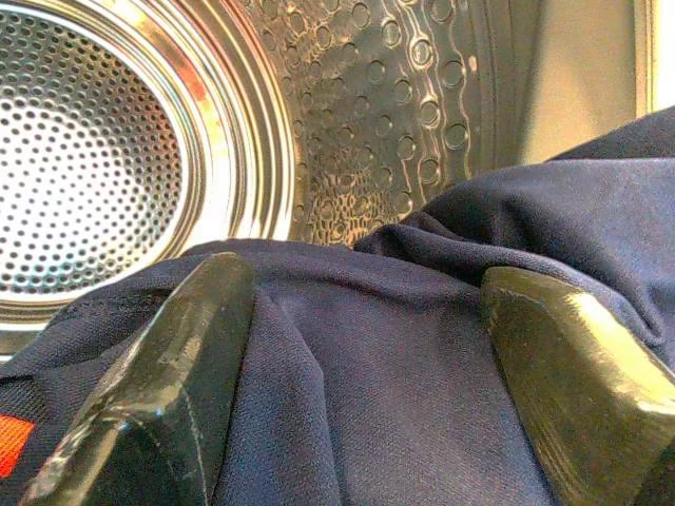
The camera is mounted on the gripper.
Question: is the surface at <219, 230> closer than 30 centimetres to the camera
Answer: No

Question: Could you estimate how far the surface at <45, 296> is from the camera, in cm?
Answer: 50.0

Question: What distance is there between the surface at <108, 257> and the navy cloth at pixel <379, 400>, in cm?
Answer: 54.9

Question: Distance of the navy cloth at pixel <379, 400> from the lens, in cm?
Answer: 8.7

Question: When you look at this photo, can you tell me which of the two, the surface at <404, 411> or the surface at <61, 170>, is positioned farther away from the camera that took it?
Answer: surface at <61, 170>

